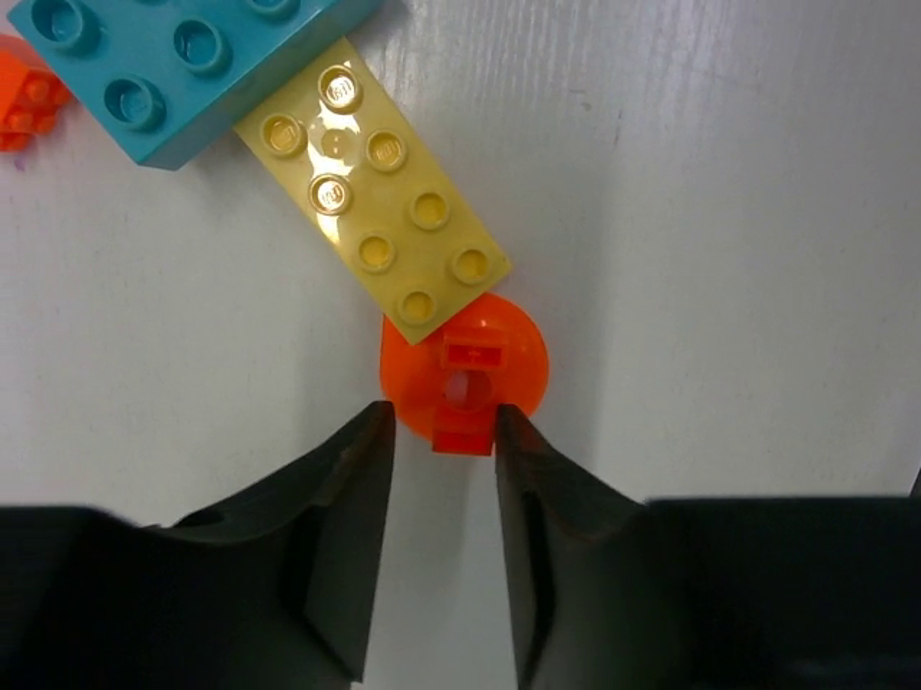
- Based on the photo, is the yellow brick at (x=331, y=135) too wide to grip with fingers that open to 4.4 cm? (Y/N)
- N.
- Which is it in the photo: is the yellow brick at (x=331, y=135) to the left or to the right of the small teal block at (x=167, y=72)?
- Right.
